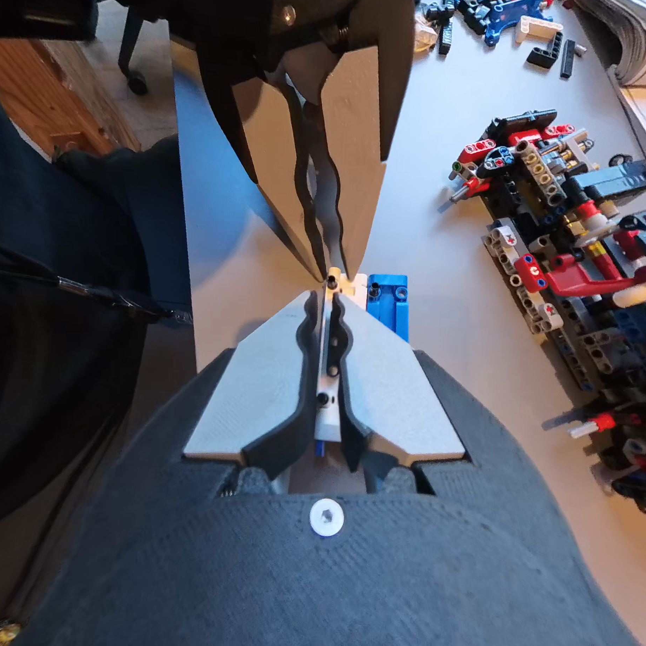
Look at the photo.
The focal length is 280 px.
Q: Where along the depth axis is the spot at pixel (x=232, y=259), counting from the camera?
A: ~0.18 meters
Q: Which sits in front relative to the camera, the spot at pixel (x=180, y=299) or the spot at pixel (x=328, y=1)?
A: The spot at pixel (x=328, y=1)
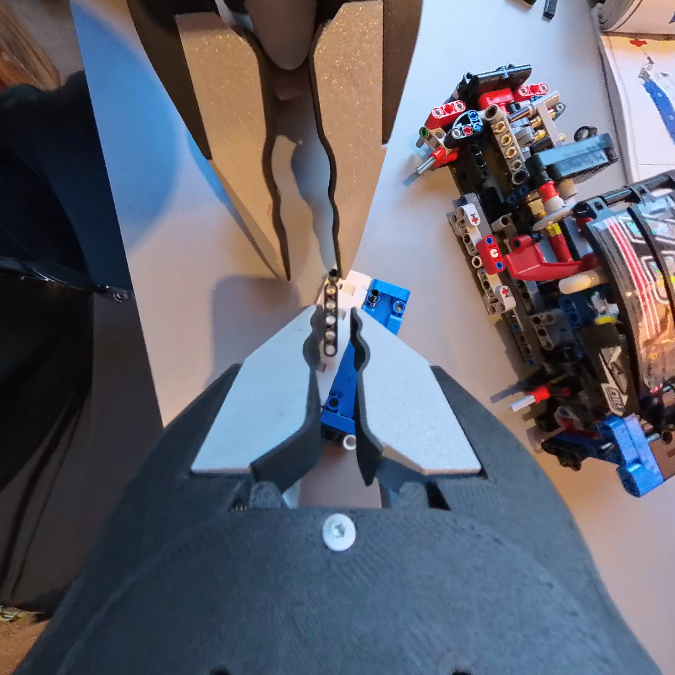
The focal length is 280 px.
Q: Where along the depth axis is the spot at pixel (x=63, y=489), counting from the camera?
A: ~0.21 meters
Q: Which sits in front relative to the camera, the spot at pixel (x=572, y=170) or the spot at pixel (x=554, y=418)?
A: The spot at pixel (x=572, y=170)
